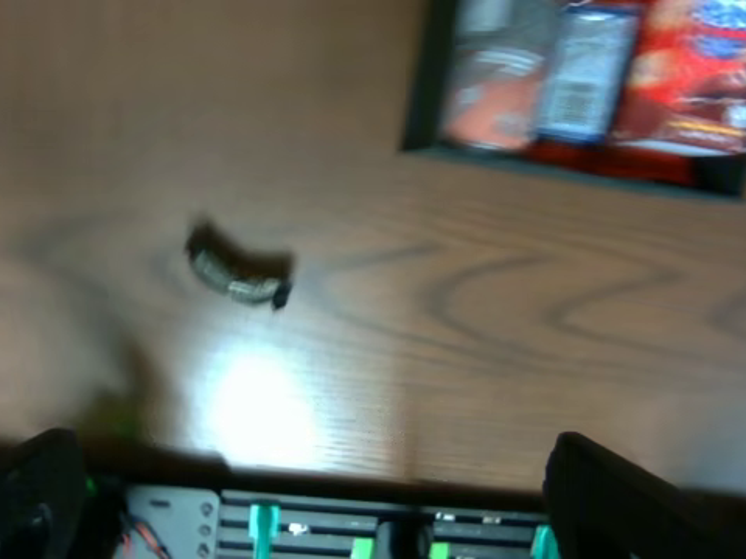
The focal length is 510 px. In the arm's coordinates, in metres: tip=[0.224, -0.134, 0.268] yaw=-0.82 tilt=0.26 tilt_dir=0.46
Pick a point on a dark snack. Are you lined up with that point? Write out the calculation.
Dark snack: at (249, 277)
Where the gripper would land: (279, 247)
Offset right in the image: about -0.021 m
Offset up in the image: about -0.023 m
Image right, in the arm's axes = (cos(yaw), sin(yaw)) = (cos(-0.82), sin(-0.82)) = (0.682, -0.731)
Image up, in the arm's axes = (-sin(yaw), cos(yaw)) = (0.731, 0.682)
Move = offset right * image right + offset up * image up = -0.021 * (0.682, -0.731) + (-0.023) * (0.731, 0.682) = (-0.031, 0.000) m
New position = tip + move = (0.224, -0.134) + (-0.031, 0.000) = (0.193, -0.134) m
Length of the move = sqrt((-0.031)^2 + 0.000^2) = 0.031 m
Lined up (within 0.02 m)? 0.031 >= 0.02, so no
